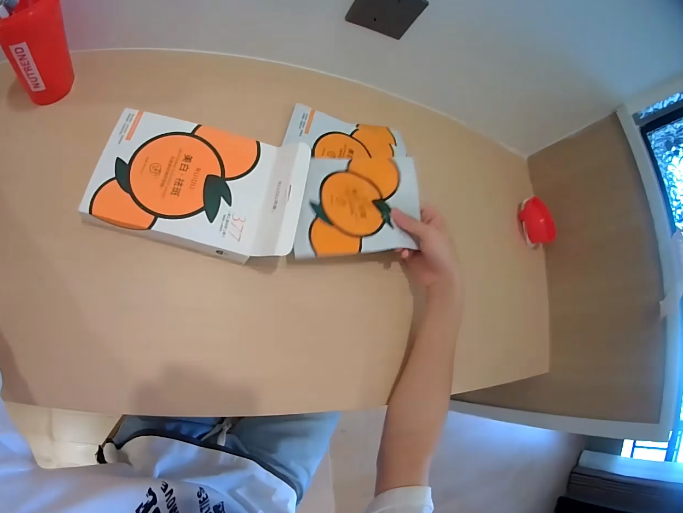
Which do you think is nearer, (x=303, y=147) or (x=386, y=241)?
(x=303, y=147)

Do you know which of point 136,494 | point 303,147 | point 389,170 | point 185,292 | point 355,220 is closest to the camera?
point 136,494

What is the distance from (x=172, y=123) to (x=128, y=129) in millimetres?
52

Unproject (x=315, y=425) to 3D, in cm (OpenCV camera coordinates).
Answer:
(-3.8, 30.7, 56.1)

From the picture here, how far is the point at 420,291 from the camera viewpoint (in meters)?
0.452

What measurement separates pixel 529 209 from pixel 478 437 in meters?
1.546

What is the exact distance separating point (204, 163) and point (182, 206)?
5.9 centimetres

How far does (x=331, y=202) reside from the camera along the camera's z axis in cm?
40.0

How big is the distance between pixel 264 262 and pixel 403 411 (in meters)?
0.249

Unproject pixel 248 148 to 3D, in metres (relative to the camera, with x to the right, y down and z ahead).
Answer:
(-0.103, -0.128, 0.369)

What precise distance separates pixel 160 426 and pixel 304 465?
26.6 cm

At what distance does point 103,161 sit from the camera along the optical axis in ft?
0.949

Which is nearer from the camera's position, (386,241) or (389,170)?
(386,241)

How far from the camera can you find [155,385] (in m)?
0.294

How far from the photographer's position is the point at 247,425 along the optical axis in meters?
0.530

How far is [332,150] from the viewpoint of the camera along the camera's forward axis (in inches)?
17.73

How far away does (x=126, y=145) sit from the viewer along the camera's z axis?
0.304 metres

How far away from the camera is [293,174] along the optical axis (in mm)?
356

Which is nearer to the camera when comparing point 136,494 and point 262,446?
point 136,494

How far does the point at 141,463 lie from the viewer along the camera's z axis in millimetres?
357

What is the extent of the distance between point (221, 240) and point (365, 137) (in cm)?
27.3

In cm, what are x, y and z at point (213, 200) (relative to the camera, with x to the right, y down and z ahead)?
(-13.5, -6.3, 33.9)

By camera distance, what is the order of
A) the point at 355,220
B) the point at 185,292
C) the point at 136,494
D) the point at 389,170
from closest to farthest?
1. the point at 136,494
2. the point at 185,292
3. the point at 355,220
4. the point at 389,170
